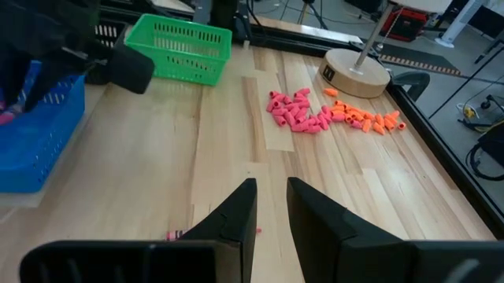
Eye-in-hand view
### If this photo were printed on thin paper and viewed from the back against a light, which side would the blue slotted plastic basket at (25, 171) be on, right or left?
right

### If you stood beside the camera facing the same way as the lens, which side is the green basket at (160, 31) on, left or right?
left

